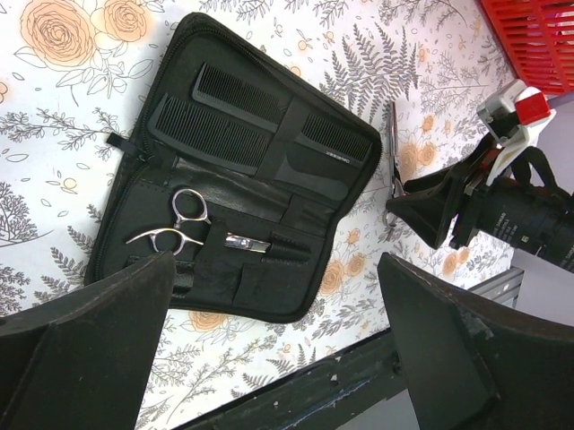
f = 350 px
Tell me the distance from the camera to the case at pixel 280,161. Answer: 30.2cm
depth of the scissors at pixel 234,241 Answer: 30.4cm
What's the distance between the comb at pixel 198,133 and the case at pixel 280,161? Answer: 7.6cm
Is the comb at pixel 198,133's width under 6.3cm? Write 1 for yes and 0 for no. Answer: 1
